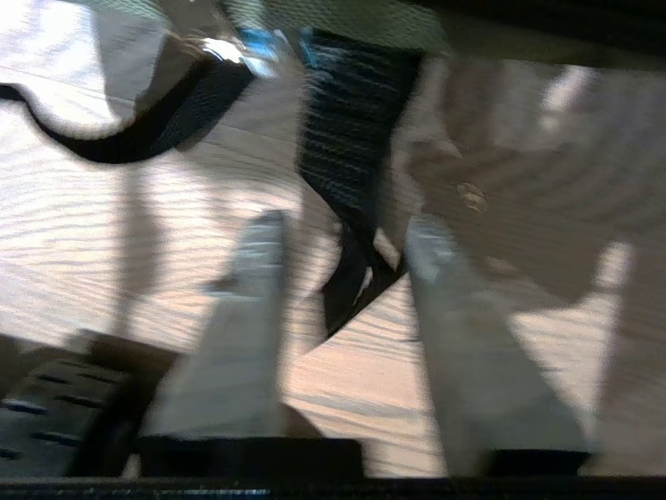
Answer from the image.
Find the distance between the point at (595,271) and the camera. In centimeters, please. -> 26.4 cm
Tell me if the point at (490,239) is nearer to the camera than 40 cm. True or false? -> True
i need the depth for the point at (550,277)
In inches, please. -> 10.6 in
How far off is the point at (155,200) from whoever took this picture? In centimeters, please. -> 26.9 cm
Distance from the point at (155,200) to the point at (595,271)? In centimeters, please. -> 26.1 cm
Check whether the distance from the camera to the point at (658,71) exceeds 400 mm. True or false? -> False
